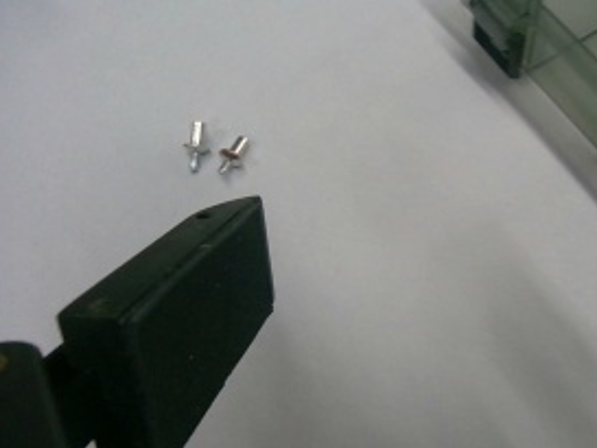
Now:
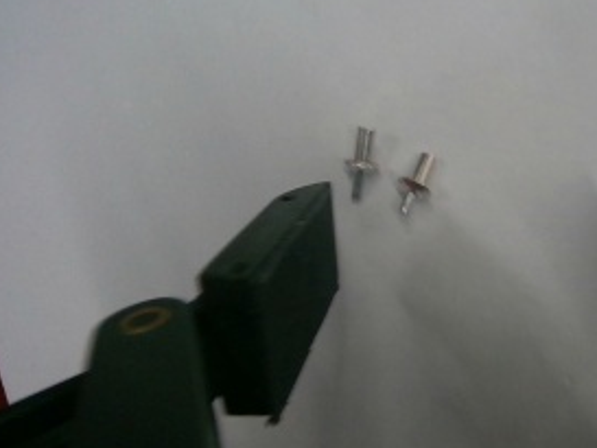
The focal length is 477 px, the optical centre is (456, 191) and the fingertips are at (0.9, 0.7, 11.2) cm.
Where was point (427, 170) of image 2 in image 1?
[242, 146]
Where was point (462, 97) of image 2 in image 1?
[271, 101]
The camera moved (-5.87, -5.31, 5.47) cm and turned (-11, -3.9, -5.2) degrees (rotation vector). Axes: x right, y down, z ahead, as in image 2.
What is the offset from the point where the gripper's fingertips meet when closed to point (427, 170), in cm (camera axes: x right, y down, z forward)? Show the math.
Same point in image 1: (242, 146)
Lens distortion: small
Without the rotation = (242, 146) rotated by (11, 3.9, 5.2) degrees = (281, 35)
Shift in x = 281 - 427 = -146 px
Pixels from centre = 281 - 456 = -175 px
Depth = (focal length * move right - pixels from centre * move ahead) / shift = (477 * (-5.87) - (-175) * 5.47) / (-146) = (-2799.99 - (-957.25)) / (-146) = -1842.74 / (-146) = 12.6 cm
Right of the camera = (x - centre x) * depth / focal length = (427 - 456) * 12.6 / 477 = -0.8 cm
Down from the camera = (y - centre y) * depth / focal length = (170 - 191) * 12.6 / 477 = -0.6 cm
Offset = (right, down, depth) - fingertips = (-0.8, -0.6, 12.6) - (0.9, 0.7, 11.2) = (-1.7, -1.3, 1.4) cm
If I closed now, would that point be between the fingertips? no
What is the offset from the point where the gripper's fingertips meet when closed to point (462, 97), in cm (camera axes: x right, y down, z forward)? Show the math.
Same point in image 1: (271, 101)
Lens distortion: small
Without the rotation = (271, 101) rotated by (11, 3.9, 5.2) degrees = (311, -11)
Shift in x = 311 - 462 = -151 px
Pixels from centre = 311 - 456 = -145 px
Depth = (focal length * move right - pixels from centre * move ahead) / shift = (477 * (-5.87) - (-145) * 5.47) / (-151) = (-2799.99 - (-793.15)) / (-151) = -2006.84 / (-151) = 13.3 cm
Right of the camera = (x - centre x) * depth / focal length = (462 - 456) * 13.3 / 477 = 0.2 cm
Down from the camera = (y - centre y) * depth / focal length = (97 - 191) * 13.3 / 477 = -2.6 cm
Offset = (right, down, depth) - fingertips = (0.2, -2.6, 13.3) - (0.9, 0.7, 11.2) = (-0.7, -3.3, 2.1) cm
If I closed now, would that point be between the fingertips? no
